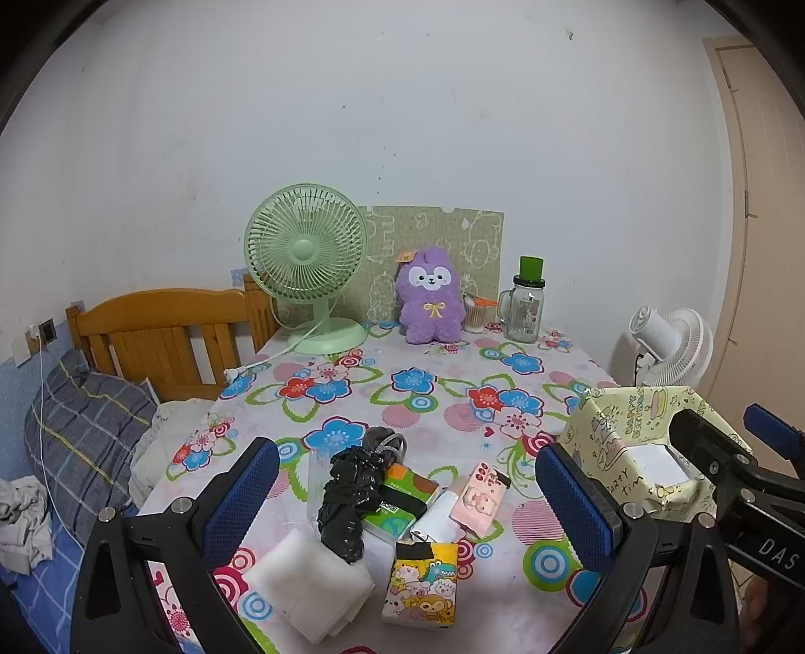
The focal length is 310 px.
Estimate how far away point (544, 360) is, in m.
0.58
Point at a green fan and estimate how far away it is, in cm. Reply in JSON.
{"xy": [306, 237], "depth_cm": 46.7}
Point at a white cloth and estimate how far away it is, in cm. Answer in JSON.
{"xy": [174, 421], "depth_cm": 51.1}
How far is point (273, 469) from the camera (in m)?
0.10
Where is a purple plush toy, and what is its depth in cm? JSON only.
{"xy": [426, 284], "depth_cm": 64.2}
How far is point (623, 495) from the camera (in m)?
0.19
